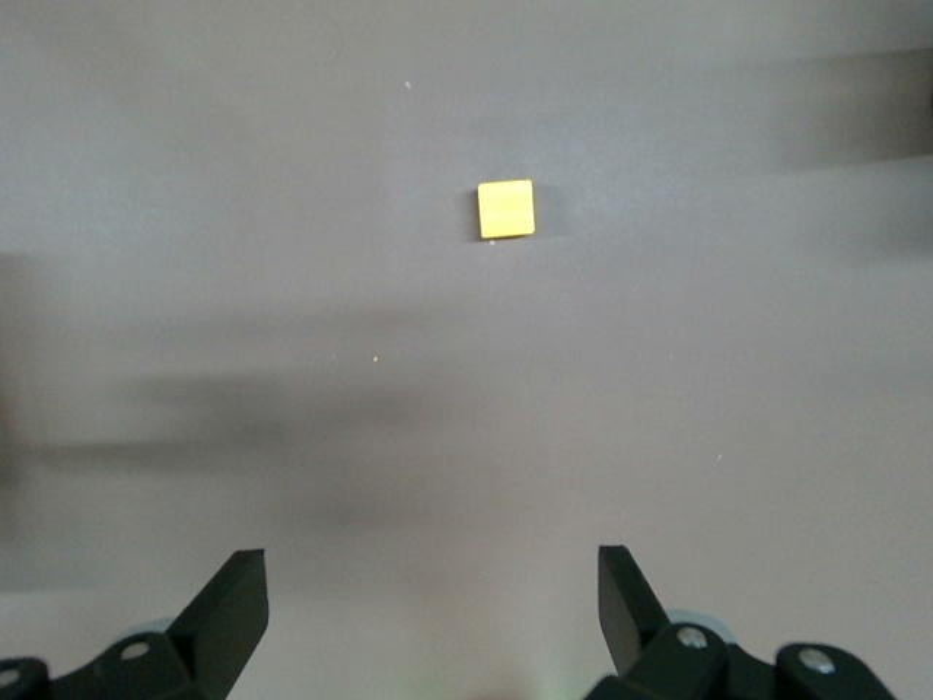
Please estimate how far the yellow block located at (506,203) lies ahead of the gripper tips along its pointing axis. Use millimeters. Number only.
380
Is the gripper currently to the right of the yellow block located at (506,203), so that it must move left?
no
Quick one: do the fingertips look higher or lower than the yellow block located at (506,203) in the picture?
lower
